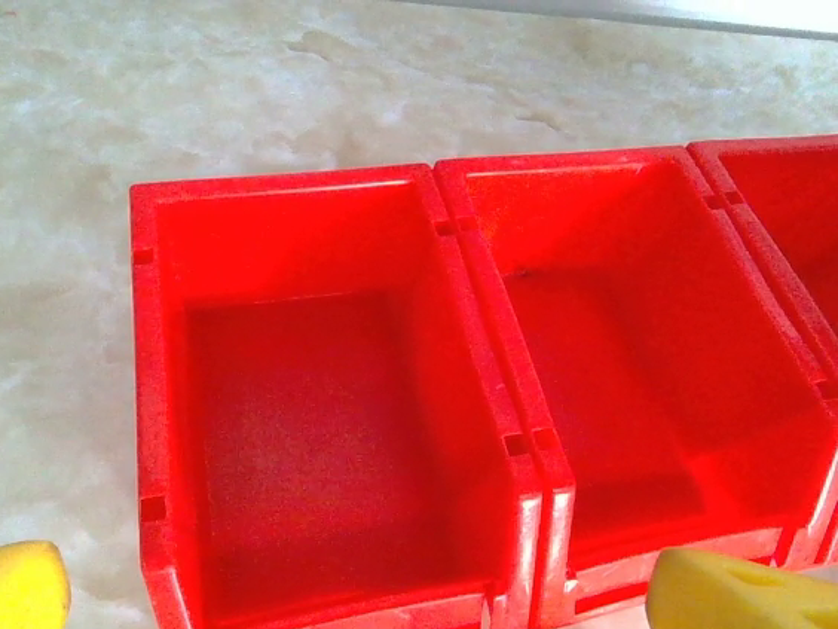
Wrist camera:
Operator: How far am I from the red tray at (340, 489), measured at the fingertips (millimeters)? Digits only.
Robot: 160
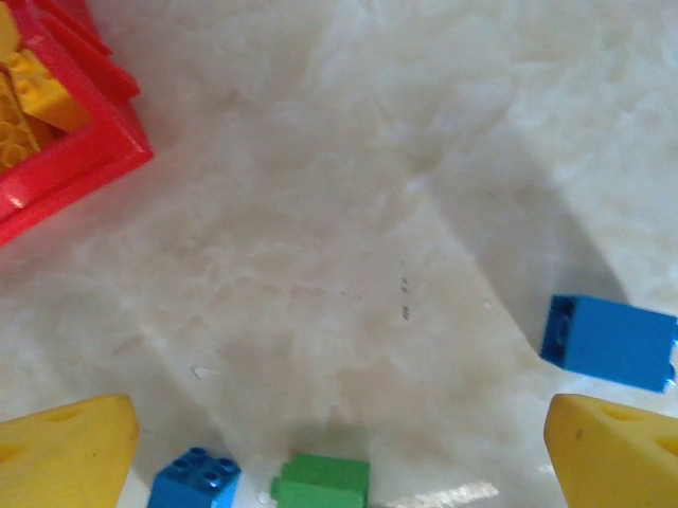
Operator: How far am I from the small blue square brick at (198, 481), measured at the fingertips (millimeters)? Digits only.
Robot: 143
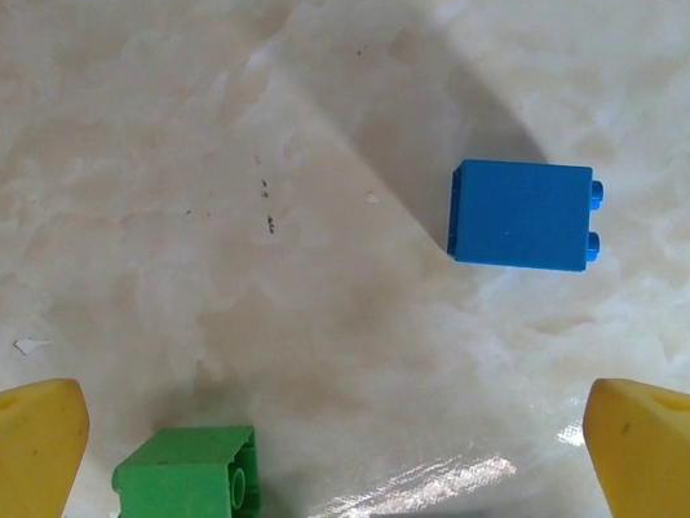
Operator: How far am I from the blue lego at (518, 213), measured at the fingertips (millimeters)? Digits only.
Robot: 88
